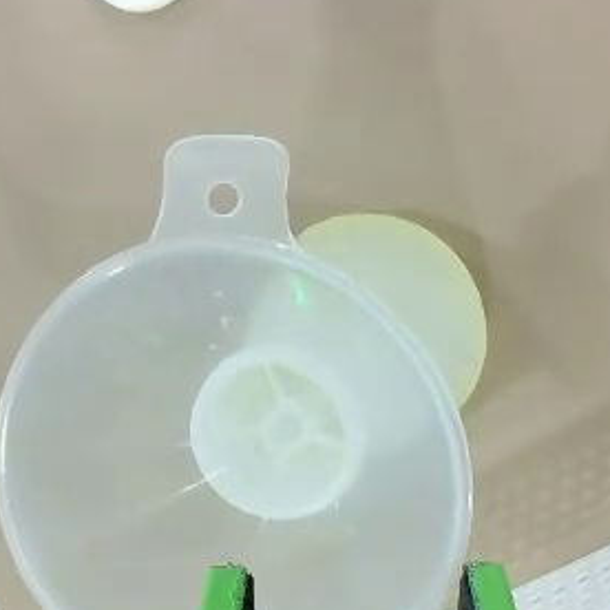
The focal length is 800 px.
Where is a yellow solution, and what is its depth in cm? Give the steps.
Position in the image: (427, 292)
Opposite edges: (344, 215), (486, 358)
Size in pixels = √((486 - 344)² + (358 - 215)²) = 202 px
Physical size ≈ 8.9 cm
Distance = focal length × physical size / size in pixels = 800 × 8.9 / 202 = 35.2 cm
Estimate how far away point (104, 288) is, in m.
0.156
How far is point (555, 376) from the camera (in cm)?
35.2
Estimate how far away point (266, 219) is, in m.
0.148
